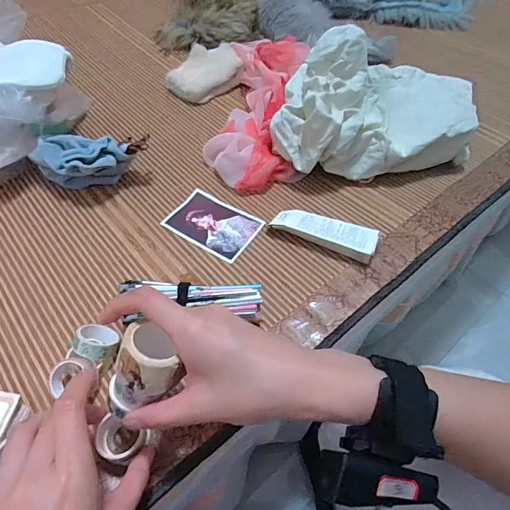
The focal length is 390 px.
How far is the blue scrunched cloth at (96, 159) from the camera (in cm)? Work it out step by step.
Endpoints: (34, 149), (146, 149)
Physical size ≈ 14.2 cm
Apparent size = 146 - 34 = 112 px
Depth = focal length × physical size / apparent size = 390 × 14.2 / 112 = 49.4 cm
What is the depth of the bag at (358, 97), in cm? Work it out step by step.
Endpoints: (270, 121), (479, 121)
Physical size ≈ 28.1 cm
Apparent size = 479 - 270 = 209 px
Depth = focal length × physical size / apparent size = 390 × 28.1 / 209 = 52.4 cm
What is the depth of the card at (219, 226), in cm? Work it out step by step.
Endpoints: (179, 205), (249, 243)
Physical size ≈ 9.8 cm
Apparent size = √((249 - 179)² + (243 - 205)²) = 80 px
Depth = focal length × physical size / apparent size = 390 × 9.8 / 80 = 47.8 cm
